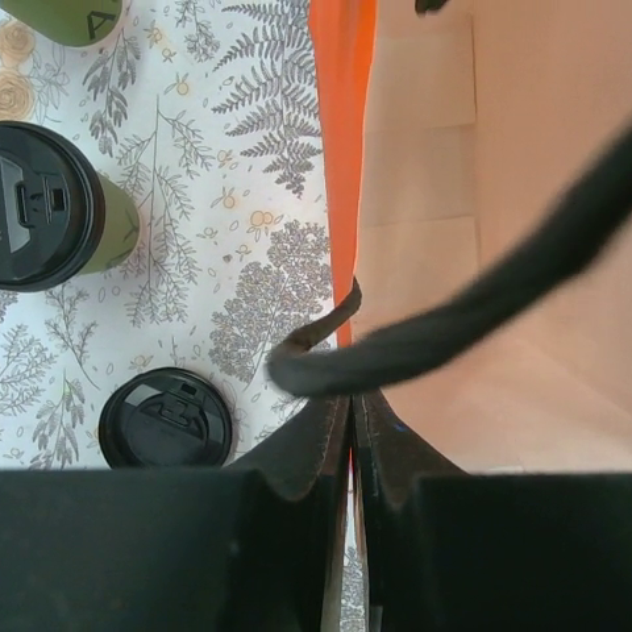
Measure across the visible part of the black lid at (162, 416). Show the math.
True span ≈ 9.0 cm
Edges: (100, 417), (229, 416)
Span in pixels = √((229 - 100)² + (417 - 416)²) = 129 px
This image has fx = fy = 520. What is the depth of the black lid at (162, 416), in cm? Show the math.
Distance = focal length × true span / span in pixels = 520 × 9.0 / 129 = 36.3 cm
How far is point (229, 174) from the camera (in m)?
0.382
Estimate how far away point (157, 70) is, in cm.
37.4
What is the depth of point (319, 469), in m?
0.078
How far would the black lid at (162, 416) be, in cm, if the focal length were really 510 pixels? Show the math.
Distance = focal length × true span / span in pixels = 510 × 9.0 / 129 = 35.6 cm
